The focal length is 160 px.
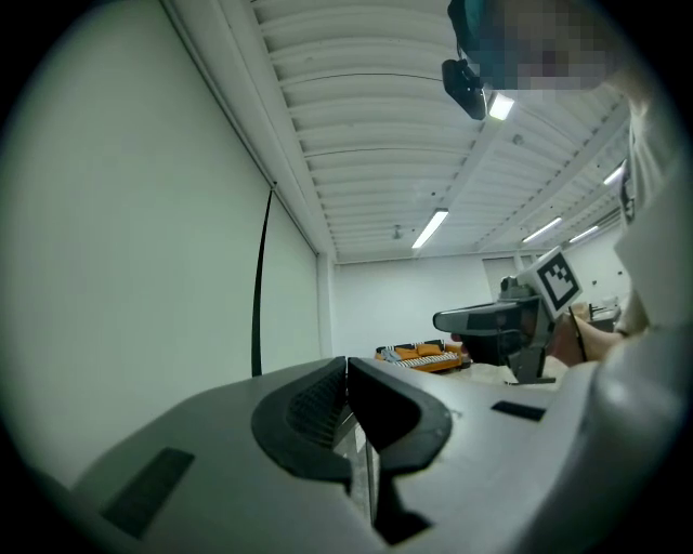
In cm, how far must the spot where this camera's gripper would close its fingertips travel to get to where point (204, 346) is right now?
91.1

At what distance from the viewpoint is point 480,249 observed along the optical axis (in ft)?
12.563

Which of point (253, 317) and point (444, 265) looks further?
point (444, 265)

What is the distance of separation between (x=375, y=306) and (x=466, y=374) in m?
2.481

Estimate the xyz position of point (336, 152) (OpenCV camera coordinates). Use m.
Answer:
(-0.102, -1.317, 1.467)

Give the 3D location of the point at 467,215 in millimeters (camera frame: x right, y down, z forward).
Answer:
(2345, -1197, 2640)

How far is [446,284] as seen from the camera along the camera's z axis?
3917mm

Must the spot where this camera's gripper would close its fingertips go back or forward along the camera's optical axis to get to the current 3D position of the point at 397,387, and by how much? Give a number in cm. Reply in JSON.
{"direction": "back", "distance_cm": 4.4}

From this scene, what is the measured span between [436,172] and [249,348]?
105.77 inches

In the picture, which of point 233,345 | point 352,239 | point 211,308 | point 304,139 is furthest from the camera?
point 352,239

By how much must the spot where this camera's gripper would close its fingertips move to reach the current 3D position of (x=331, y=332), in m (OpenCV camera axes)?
(-0.257, 0.924, 2.690)

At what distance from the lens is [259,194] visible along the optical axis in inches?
48.13

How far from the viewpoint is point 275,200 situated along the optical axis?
1518mm

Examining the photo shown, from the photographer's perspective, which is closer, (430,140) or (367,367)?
(367,367)

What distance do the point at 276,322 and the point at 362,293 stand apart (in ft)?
9.300

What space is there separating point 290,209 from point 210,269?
135.8 cm

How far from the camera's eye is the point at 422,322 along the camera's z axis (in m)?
3.706

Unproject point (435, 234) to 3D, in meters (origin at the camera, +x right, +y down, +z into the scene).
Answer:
(2.022, -0.977, 3.358)

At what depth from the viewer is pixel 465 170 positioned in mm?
1552

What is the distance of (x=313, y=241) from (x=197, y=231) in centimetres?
212.3

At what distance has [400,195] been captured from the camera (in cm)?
217.2

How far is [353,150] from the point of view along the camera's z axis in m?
1.463

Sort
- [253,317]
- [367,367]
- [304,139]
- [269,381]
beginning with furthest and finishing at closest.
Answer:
[304,139]
[253,317]
[367,367]
[269,381]

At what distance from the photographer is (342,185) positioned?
6.403 ft

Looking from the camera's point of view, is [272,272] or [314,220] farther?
[314,220]

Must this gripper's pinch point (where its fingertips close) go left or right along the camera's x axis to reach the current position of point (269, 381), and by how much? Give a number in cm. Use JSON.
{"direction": "left", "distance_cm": 4.5}

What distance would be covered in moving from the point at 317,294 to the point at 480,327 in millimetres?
2885
